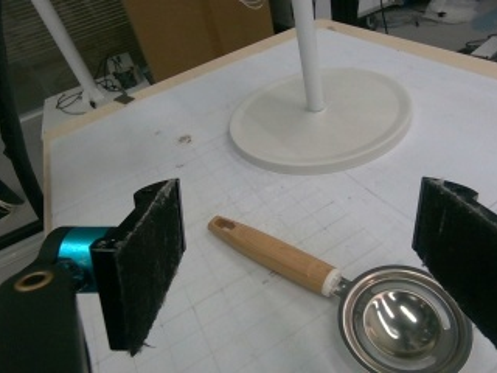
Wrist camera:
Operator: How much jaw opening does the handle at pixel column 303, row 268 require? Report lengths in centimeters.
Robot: Maybe 2.0 cm.
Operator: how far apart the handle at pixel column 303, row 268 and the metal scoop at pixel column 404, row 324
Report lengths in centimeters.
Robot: Around 6.8 cm, point to point.
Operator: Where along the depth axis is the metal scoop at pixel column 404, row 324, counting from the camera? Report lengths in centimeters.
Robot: The camera is 19.4 cm from the metal scoop at pixel column 404, row 324.
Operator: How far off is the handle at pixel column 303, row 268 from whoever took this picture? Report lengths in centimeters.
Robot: The depth is 22.7 cm.
